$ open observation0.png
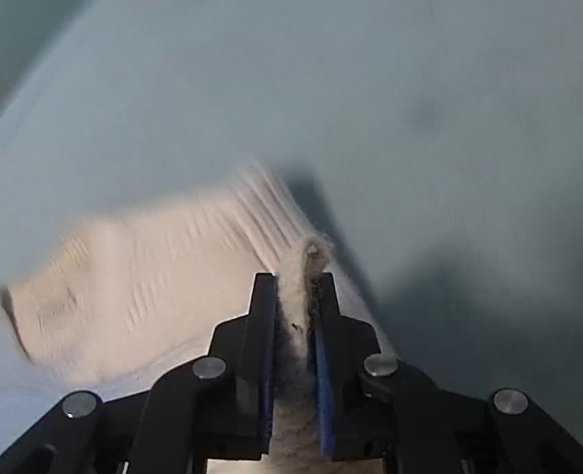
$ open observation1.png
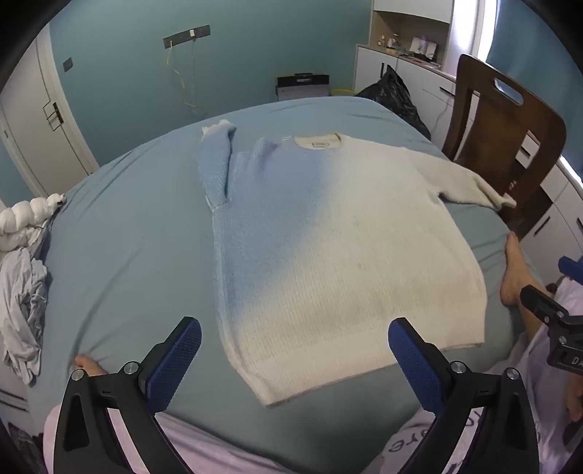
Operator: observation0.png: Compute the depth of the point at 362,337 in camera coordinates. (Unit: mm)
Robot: 97 millimeters
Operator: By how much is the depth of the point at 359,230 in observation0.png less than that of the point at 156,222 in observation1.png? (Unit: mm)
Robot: 289 millimeters
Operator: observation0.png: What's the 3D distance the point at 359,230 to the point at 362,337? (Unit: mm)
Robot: 110 millimeters
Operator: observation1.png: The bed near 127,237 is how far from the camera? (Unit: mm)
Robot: 471 millimeters
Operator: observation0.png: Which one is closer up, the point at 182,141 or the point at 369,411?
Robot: The point at 369,411
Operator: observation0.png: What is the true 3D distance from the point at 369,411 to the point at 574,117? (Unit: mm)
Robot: 177 millimeters
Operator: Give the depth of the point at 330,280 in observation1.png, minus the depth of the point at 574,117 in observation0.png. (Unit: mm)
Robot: 236 millimeters
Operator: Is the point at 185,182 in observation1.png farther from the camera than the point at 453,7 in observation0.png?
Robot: Yep
